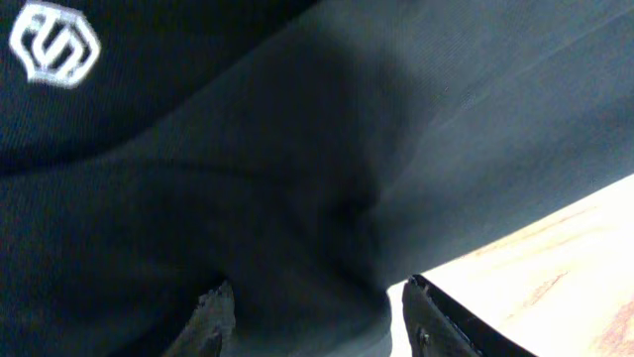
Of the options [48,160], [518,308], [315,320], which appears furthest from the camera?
[518,308]

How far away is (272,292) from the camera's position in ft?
0.341

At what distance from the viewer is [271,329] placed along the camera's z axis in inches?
4.15

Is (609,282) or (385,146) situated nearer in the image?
(385,146)

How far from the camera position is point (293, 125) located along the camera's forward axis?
0.096 metres

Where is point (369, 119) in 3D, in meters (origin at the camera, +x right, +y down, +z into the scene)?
(0.015, -0.018, 0.098)

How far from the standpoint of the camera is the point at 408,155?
10.7cm

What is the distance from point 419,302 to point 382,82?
0.063m

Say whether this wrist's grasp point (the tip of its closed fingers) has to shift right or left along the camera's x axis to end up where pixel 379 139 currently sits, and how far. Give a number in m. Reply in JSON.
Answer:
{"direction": "right", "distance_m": 0.020}

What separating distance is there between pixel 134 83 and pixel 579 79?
5.70 inches

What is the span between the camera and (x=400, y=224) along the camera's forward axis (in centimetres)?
11.2

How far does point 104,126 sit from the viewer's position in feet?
0.285

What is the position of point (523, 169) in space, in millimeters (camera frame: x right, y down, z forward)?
(74, -4, 116)

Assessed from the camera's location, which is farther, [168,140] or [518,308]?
[518,308]

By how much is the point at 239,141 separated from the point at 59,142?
0.047m

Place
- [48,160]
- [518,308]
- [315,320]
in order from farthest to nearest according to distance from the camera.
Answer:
[518,308] → [315,320] → [48,160]

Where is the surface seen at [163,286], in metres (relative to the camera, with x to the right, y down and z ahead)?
(-0.048, 0.033, 0.098)

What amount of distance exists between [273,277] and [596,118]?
129mm

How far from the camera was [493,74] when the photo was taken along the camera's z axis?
0.106 m

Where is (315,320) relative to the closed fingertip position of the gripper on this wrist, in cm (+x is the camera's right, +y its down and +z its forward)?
(0.0, 1.3, 1.1)

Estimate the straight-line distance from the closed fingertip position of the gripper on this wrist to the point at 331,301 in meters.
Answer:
0.015

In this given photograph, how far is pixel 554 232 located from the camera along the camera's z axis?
0.429 feet

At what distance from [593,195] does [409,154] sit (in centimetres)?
8.6

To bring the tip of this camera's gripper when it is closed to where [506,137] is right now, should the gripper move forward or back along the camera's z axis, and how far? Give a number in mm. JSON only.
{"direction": "forward", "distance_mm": 18}

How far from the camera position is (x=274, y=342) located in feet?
0.345

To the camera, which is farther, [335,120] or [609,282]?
[609,282]

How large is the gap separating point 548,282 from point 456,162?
0.073m
